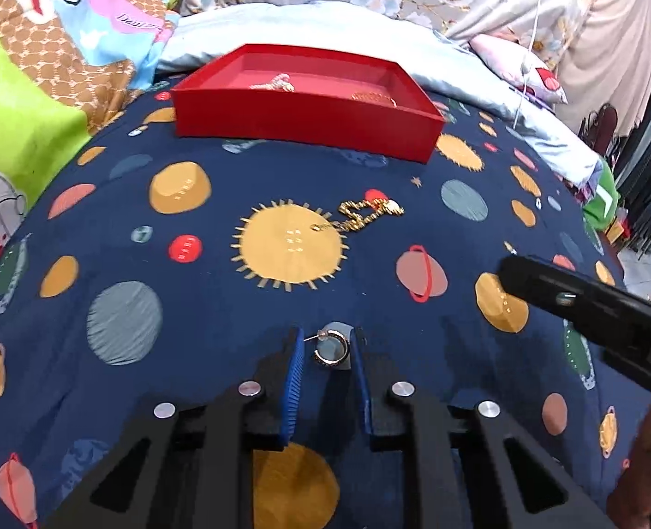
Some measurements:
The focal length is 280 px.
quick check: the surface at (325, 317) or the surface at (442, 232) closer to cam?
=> The surface at (325, 317)
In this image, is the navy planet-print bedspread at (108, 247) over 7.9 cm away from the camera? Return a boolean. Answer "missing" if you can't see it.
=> True
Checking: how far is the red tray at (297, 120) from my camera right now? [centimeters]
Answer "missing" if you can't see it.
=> 21 cm
